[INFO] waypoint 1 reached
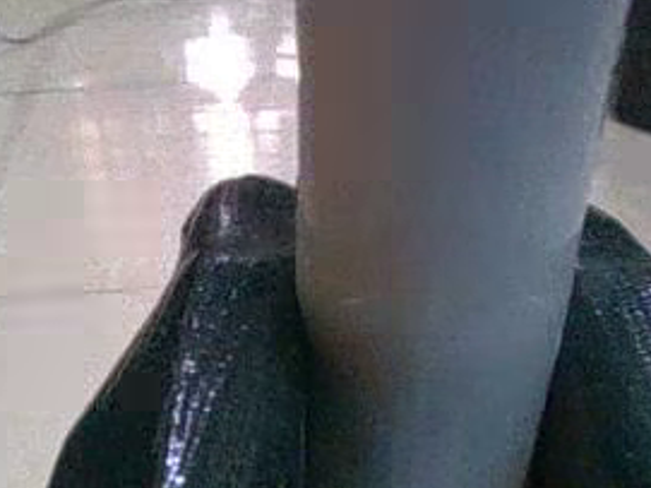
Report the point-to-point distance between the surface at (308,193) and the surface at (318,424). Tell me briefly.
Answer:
About 0.018 metres apart.
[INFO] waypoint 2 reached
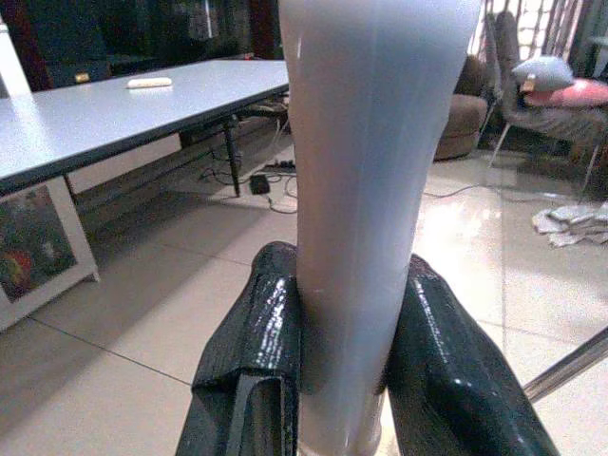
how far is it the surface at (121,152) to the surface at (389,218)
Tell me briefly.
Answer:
They're about 0.656 metres apart.
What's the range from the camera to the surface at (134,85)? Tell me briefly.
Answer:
I'd say 1.063 metres.
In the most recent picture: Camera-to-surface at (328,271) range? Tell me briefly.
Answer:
Roughly 0.064 metres from the viewpoint.
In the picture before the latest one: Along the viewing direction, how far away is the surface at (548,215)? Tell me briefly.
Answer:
I'd estimate 0.063 metres.
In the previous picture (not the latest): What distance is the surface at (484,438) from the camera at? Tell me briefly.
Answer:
Somewhere near 0.072 metres.
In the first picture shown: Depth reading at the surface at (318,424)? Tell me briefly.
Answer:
About 0.073 metres from the camera.
